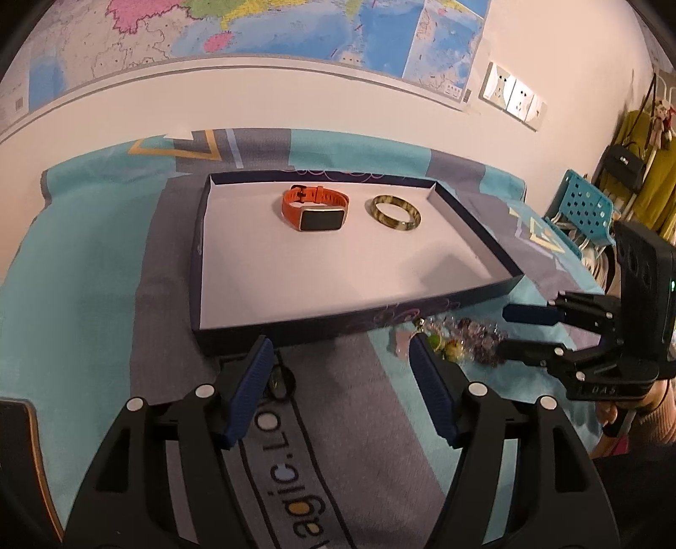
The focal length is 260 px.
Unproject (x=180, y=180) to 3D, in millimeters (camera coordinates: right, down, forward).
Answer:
(-197, -113, 262)

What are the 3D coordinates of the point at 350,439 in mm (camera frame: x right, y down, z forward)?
(6, 96, 126)

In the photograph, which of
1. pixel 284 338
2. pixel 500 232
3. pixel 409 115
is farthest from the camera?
pixel 409 115

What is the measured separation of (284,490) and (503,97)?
65.9 centimetres

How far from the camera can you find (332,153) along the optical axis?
1.197 feet

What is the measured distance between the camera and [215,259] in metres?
0.19

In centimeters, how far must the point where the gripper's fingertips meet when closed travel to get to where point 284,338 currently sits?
3.9

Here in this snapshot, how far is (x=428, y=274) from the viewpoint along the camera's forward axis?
0.24m

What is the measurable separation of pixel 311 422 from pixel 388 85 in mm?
433

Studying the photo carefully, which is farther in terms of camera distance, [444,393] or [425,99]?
[425,99]

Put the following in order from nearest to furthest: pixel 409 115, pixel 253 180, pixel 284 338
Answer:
pixel 284 338 < pixel 253 180 < pixel 409 115

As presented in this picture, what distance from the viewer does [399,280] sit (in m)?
0.22

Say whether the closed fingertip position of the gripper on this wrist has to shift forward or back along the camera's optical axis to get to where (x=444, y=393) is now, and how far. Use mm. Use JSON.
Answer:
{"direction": "back", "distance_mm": 55}

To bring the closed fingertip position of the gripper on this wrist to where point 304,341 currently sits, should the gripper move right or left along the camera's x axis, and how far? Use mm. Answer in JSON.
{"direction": "left", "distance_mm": 22}

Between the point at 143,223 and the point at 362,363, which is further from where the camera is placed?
the point at 143,223

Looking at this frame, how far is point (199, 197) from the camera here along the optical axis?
0.24 m

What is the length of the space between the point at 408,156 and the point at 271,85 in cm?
25.6

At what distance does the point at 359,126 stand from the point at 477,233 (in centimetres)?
24.4

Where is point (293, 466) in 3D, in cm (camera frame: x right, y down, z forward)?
(-2.5, 10.3, 10.9)

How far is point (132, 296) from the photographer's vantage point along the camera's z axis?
15.1 centimetres

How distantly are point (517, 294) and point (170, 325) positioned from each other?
33.6 centimetres

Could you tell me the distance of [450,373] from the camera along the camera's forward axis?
0.276ft

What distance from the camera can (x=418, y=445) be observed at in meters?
0.13

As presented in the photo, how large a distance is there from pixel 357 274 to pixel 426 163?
325 millimetres

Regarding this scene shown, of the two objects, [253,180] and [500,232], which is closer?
[253,180]

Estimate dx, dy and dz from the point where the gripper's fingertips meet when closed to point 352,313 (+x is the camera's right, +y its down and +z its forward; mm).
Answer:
(7, -11, 21)

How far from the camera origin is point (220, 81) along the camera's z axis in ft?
0.82
